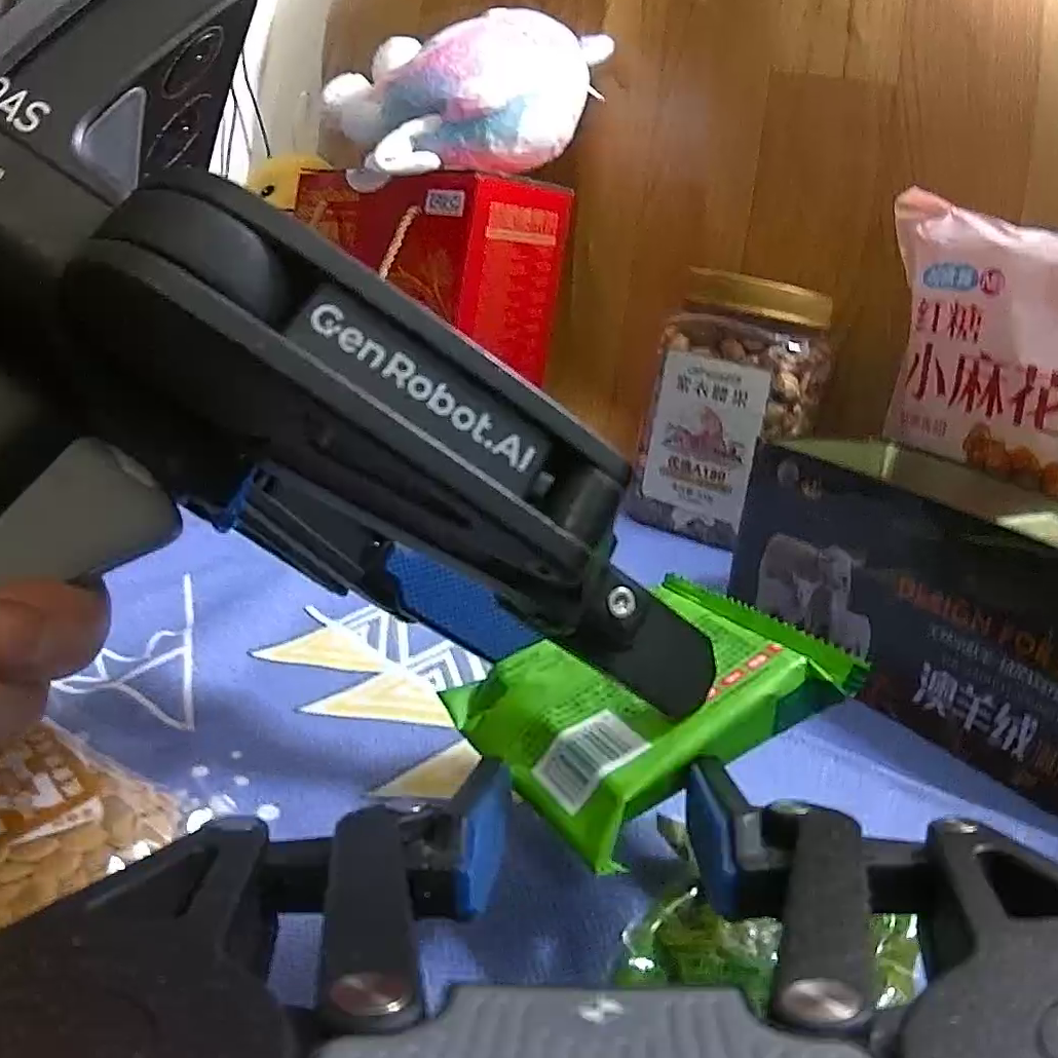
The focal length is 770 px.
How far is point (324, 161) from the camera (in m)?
0.531
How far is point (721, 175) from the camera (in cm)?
46.6
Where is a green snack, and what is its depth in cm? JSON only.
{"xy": [590, 751], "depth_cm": 14.4}
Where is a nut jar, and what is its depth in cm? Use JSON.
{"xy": [744, 352], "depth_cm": 40.3}
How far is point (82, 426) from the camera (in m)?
0.104
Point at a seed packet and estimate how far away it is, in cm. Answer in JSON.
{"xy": [52, 816], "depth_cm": 14.7}
